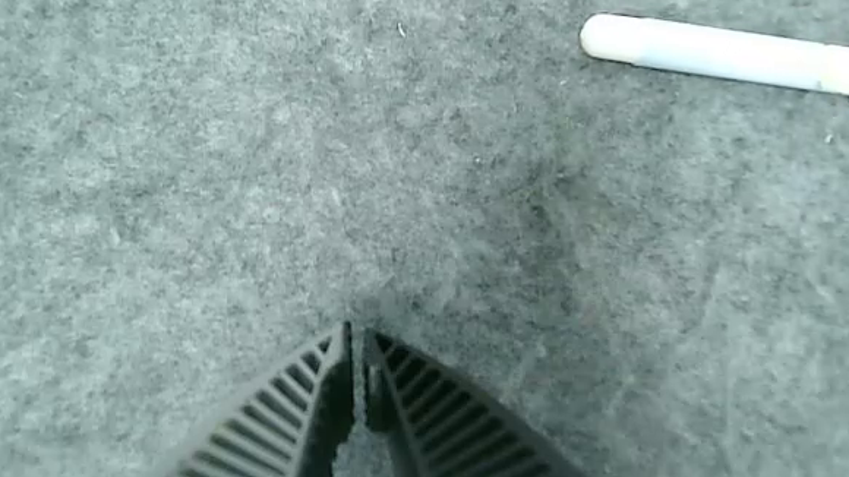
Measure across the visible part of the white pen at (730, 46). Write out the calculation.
Physical span ≈ 1.3 cm
Endpoints: (726, 78), (733, 30)
Span in pixels = √((733 − 726)² + (78 − 30)²) = 49 px
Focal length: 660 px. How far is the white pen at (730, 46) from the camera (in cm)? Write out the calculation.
Depth = focal length × physical span / span in pixels = 660 × 1.3 / 49 = 17.5 cm
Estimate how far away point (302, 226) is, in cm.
16.0
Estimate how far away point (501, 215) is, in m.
0.16
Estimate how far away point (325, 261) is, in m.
0.16
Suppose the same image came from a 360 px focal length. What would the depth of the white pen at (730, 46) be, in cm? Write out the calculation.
Depth = focal length × physical span / span in pixels = 360 × 1.3 / 49 = 9.6 cm
